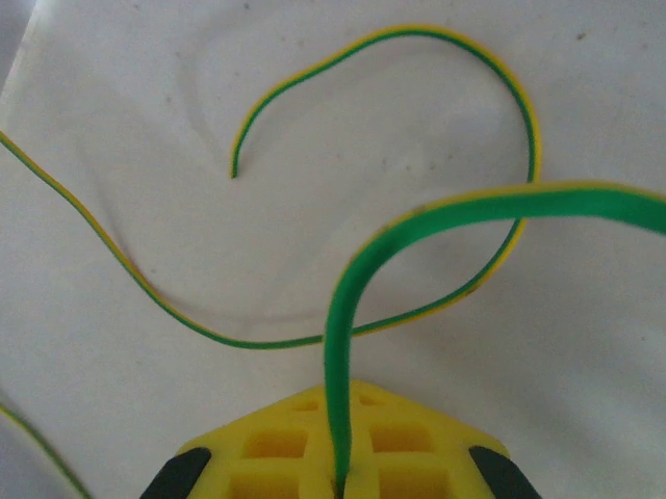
The spot at pixel (x=258, y=121) appears at a camera distance of 8.5 centimeters.
Of the spot at pixel (x=556, y=327) and the spot at pixel (x=119, y=62), the shallower in depth is the spot at pixel (x=556, y=327).
From the camera's viewpoint, the closer of the spot at pixel (x=398, y=164) and the spot at pixel (x=45, y=228) is the spot at pixel (x=398, y=164).
